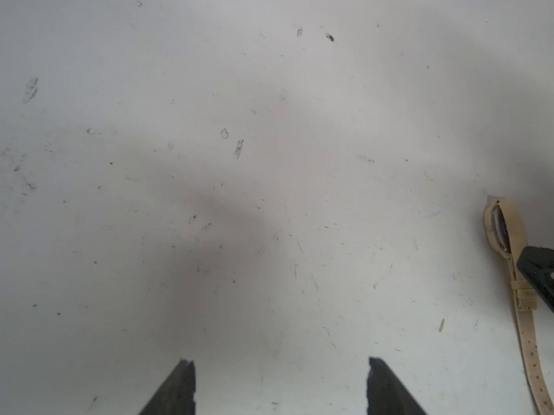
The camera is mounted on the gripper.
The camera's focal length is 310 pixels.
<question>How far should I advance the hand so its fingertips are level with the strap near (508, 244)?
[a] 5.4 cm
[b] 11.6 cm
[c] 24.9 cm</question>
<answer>[b]</answer>
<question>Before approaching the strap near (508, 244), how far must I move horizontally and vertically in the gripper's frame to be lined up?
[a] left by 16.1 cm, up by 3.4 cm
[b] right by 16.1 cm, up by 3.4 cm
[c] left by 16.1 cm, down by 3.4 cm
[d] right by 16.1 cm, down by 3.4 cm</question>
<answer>[d]</answer>
